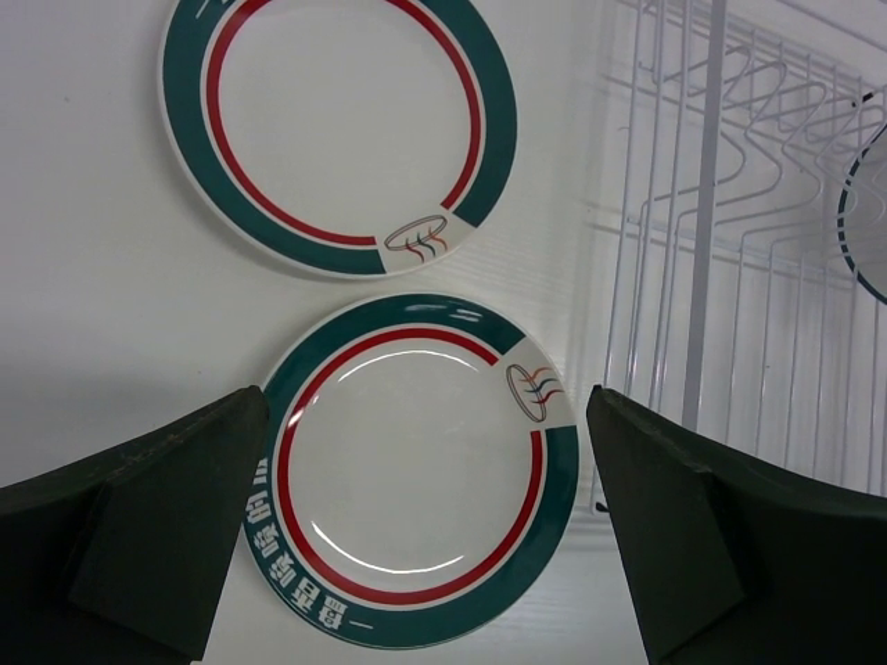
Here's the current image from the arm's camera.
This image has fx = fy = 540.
the plate at (241, 72) from gripper fingertips: 0.244 m
